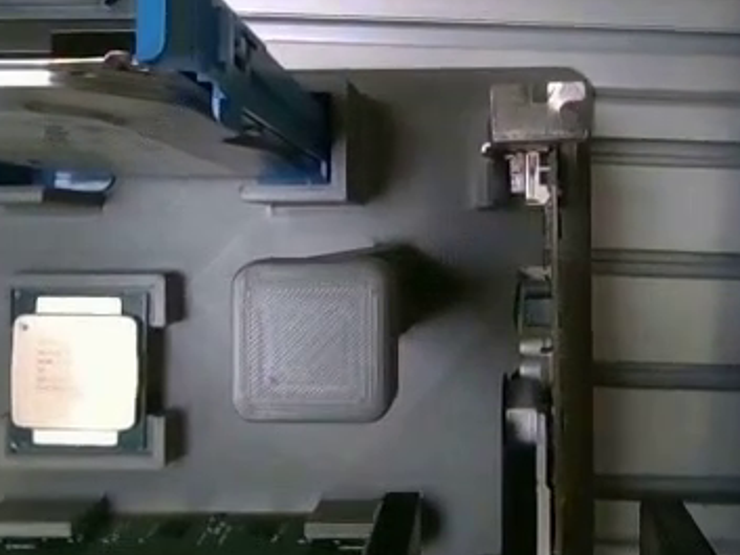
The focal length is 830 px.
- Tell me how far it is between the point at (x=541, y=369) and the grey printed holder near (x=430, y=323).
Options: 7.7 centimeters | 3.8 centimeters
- 7.7 centimeters
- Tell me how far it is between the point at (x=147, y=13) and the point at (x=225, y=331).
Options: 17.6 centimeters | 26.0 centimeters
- 17.6 centimeters
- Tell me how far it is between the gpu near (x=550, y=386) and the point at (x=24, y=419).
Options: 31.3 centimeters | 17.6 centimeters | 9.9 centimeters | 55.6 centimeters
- 17.6 centimeters
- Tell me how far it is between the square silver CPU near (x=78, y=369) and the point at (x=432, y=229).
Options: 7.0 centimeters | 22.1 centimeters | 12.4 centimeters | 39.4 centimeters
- 12.4 centimeters
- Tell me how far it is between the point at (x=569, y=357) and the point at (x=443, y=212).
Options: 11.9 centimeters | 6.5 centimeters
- 6.5 centimeters
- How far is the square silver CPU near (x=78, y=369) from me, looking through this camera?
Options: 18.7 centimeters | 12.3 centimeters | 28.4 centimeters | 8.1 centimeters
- 28.4 centimeters
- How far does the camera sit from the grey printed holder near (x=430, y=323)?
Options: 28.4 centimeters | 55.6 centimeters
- 28.4 centimeters
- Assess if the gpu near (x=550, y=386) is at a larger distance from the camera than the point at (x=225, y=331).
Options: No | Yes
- No
